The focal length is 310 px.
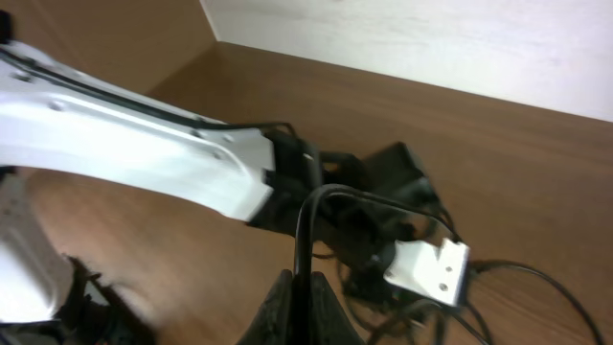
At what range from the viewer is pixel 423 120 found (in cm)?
65.8

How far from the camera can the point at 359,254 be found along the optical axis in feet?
0.982

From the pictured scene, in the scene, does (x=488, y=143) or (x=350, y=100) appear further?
(x=350, y=100)

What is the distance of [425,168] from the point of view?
1.885 ft

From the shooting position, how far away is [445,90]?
2.317 ft

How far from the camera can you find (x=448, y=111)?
0.659 meters

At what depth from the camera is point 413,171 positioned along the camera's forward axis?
0.826 ft

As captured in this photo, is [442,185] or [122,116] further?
[442,185]

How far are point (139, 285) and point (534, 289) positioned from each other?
0.603 m

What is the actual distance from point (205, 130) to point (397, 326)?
349mm

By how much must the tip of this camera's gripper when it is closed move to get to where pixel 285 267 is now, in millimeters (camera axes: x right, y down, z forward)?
(-28, 120, 406)

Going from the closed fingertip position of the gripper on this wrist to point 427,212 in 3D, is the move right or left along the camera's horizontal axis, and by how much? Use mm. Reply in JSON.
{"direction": "right", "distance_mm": 107}

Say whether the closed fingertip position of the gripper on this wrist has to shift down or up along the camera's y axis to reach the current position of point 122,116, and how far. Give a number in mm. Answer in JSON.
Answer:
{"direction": "up", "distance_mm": 68}

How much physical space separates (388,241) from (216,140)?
209 mm

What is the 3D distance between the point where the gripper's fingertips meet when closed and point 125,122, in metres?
0.152

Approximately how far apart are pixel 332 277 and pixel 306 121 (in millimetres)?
379

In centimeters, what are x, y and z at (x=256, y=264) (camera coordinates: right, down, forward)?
(-7.8, 15.3, 51.2)

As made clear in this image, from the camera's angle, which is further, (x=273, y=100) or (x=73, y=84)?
(x=273, y=100)

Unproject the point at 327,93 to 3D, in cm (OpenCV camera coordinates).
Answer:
(5.9, -19.7, 78.5)

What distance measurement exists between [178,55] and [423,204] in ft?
3.241

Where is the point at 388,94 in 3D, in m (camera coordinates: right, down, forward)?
(0.200, -0.182, 0.735)

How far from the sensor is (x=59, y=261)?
1.134 feet

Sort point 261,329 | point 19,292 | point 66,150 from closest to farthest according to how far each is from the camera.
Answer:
point 261,329 < point 66,150 < point 19,292

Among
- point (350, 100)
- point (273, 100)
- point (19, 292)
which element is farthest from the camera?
point (273, 100)

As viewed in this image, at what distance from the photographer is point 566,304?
0.394 metres

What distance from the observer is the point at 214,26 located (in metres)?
1.069
